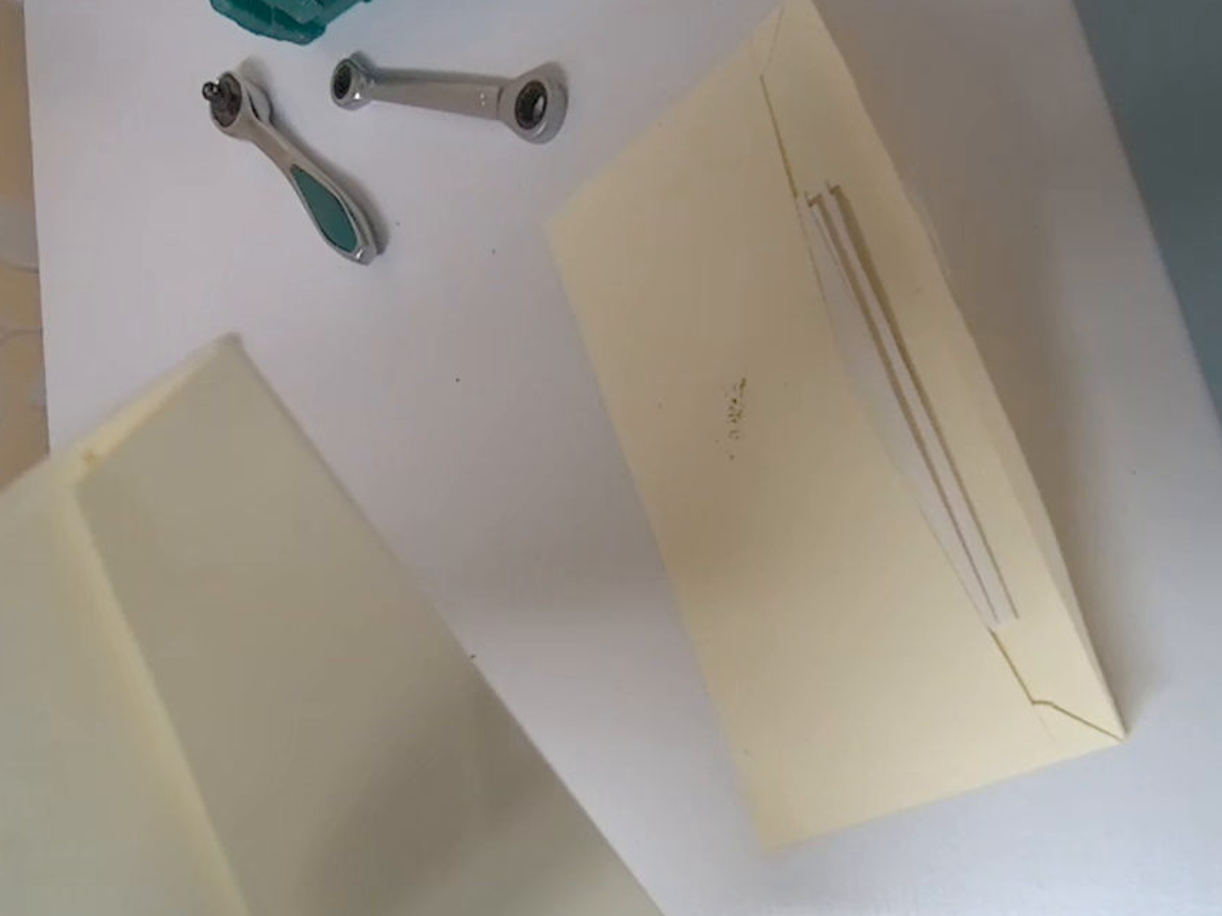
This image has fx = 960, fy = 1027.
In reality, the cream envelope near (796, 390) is 11.3 centimeters wide.
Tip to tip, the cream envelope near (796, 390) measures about 21.7 centimeters.
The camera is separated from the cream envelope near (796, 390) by 29.1 centimeters.
